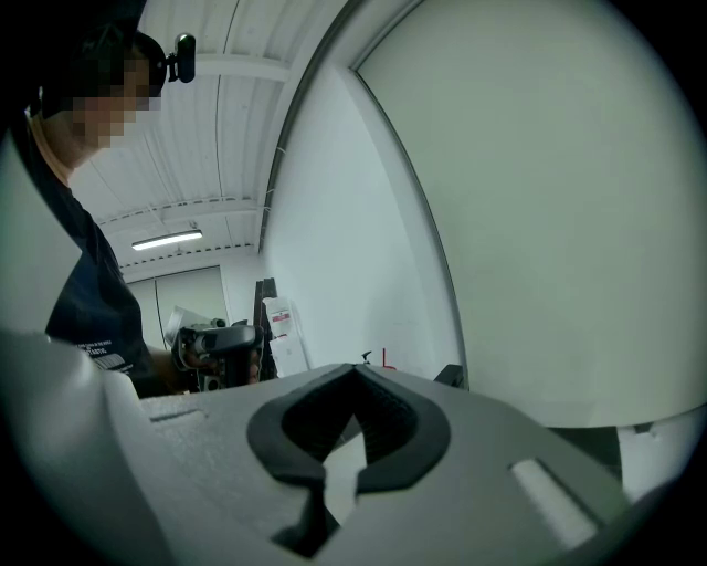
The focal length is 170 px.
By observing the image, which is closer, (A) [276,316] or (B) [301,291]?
(B) [301,291]

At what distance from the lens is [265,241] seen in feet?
9.39

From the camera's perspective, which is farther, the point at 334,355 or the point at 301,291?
the point at 301,291

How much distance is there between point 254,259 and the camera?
359.7 centimetres

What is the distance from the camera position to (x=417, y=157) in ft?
1.67

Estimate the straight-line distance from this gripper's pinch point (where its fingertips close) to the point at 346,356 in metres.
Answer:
0.89

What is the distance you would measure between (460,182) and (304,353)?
6.173ft

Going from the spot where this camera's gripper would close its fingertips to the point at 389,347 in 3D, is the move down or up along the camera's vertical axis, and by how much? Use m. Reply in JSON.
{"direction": "down", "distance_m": 0.197}

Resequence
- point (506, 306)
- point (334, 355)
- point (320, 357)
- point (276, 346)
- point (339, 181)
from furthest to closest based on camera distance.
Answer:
point (276, 346), point (320, 357), point (334, 355), point (339, 181), point (506, 306)

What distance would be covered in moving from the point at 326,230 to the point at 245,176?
1.73 m

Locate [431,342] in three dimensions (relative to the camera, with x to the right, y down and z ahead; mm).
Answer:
(220, 177, 455)

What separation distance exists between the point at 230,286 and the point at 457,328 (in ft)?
13.84

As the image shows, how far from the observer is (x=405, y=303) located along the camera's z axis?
0.52 metres

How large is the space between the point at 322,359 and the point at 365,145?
1416 mm

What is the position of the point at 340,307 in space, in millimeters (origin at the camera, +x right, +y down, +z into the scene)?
(-86, 134, 868)

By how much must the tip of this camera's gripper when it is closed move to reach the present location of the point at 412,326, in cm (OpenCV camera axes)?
(18.3, 8.7, 39.8)

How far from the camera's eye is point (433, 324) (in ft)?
1.49

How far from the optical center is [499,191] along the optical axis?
0.34 m

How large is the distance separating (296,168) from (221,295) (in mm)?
3533

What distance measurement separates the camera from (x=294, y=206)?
4.065 ft

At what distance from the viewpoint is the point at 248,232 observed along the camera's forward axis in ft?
9.69

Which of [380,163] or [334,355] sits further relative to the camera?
[334,355]

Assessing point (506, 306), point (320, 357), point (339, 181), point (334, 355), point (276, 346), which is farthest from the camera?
point (276, 346)

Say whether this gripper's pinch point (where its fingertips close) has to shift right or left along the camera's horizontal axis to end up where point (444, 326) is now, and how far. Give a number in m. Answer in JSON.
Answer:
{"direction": "right", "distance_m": 0.282}

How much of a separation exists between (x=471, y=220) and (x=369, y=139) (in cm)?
45.5

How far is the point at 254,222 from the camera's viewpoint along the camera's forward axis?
268.9 cm

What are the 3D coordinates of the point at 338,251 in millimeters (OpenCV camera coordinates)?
(-89, -150, 793)
